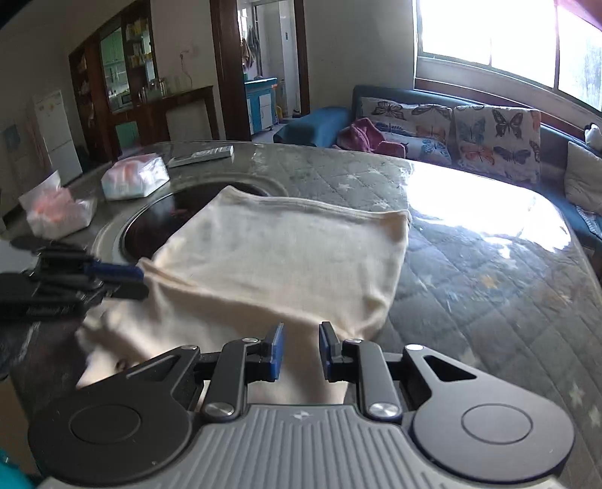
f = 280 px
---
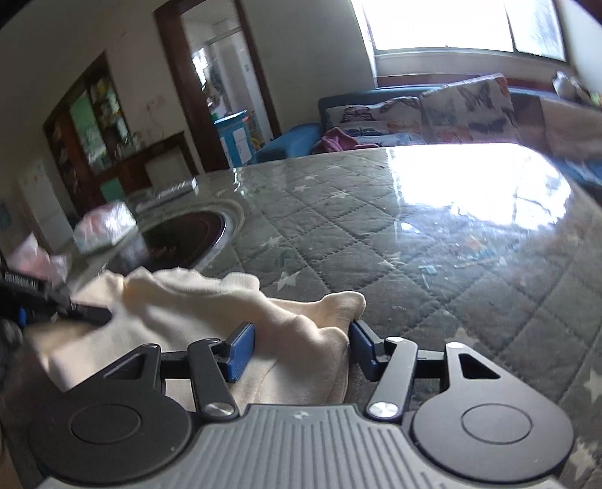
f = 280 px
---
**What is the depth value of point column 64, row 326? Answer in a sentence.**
The z-distance from the camera to point column 64, row 326 is 19.9 cm.

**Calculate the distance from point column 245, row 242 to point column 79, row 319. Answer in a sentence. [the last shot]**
Point column 245, row 242 and point column 79, row 319 sit about 20.3 cm from each other.

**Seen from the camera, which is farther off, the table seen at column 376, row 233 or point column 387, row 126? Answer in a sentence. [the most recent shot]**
Ranking the table seen at column 376, row 233 and point column 387, row 126 by depth, the farther comes out as point column 387, row 126.

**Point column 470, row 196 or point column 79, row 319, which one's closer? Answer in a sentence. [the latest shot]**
Comparing point column 79, row 319 with point column 470, row 196, the nearer to the camera is point column 79, row 319.

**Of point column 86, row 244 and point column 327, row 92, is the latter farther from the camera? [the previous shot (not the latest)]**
Yes

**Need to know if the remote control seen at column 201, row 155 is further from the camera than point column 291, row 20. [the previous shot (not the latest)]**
No

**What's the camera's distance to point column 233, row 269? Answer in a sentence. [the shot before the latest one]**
The camera sees point column 233, row 269 at a depth of 28.8 cm.

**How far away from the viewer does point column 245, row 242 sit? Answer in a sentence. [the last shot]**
Seen from the camera, point column 245, row 242 lies at a depth of 32.1 cm.

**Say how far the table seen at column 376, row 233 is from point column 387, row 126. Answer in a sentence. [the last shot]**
The estimated distance from point column 387, row 126 to the table seen at column 376, row 233 is 152.9 cm.

